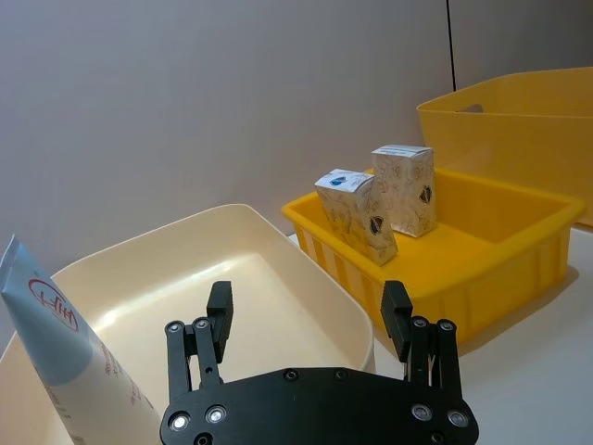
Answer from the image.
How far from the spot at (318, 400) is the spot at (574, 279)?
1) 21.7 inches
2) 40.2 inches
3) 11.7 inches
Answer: 3
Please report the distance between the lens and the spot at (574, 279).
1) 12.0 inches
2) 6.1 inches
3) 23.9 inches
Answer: 1
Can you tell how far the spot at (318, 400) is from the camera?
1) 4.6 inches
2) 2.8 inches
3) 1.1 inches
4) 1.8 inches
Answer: 1
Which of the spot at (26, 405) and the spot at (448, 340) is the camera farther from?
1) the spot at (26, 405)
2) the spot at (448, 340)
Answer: 1
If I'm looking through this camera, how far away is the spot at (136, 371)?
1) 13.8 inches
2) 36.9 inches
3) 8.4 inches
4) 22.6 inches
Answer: 1
